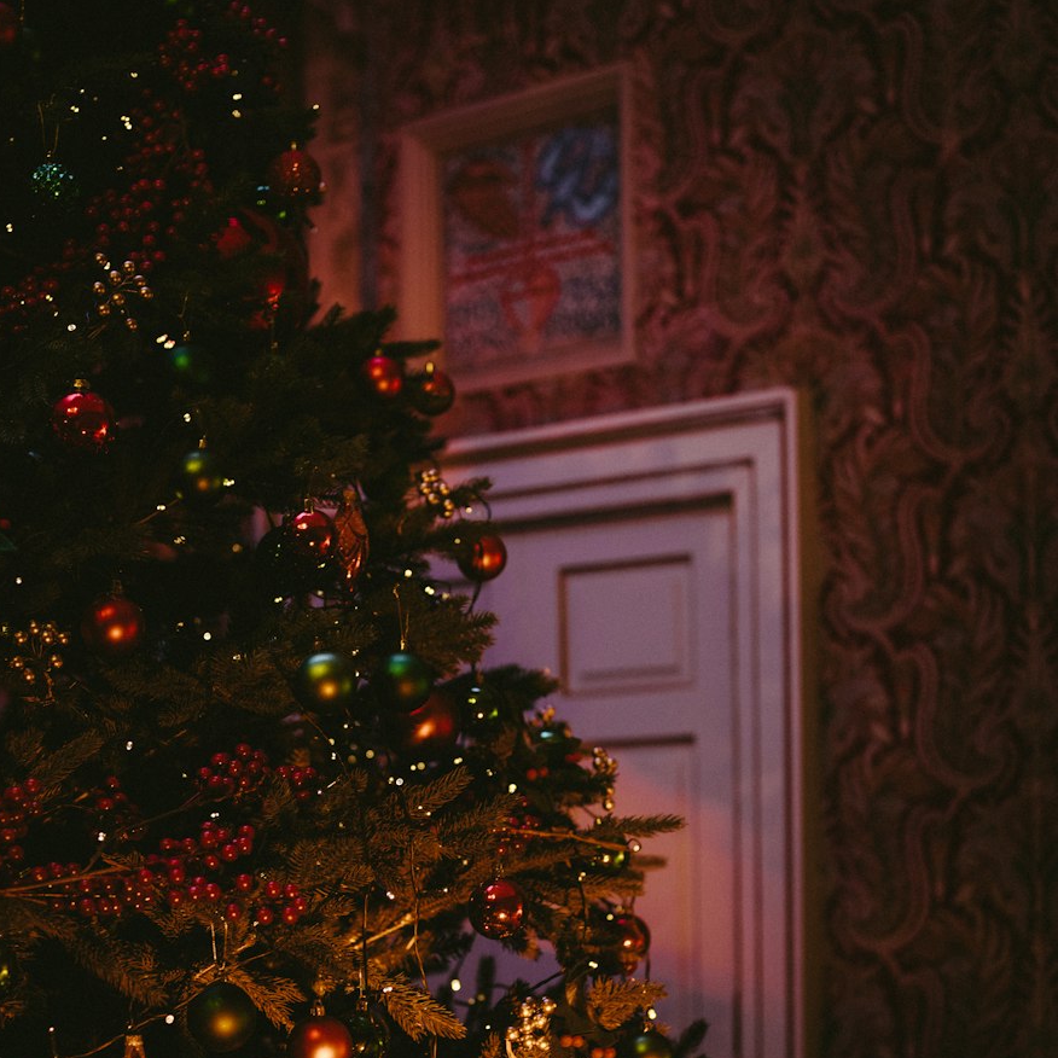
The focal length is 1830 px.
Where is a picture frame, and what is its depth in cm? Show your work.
Location: (521, 233)
Edges: (492, 388), (546, 85)
Span in pixels = sqrt((546 - 492)^2 + (388 - 85)^2) = 308 px
Actual span: about 56.3 cm
Depth = focal length * actual span / span in pixels = 1830 * 56.3 / 308 = 334.5 cm
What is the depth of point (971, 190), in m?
2.815
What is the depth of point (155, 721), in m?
1.578
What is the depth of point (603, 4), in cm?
319.0
